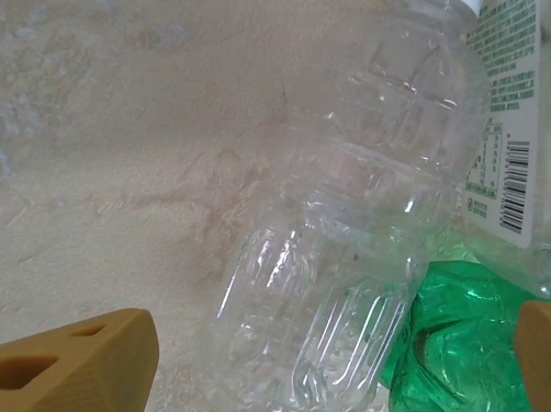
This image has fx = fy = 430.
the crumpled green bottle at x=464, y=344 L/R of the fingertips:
Right.
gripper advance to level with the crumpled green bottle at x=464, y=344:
0.027 meters.
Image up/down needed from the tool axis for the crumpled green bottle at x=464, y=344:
Down.
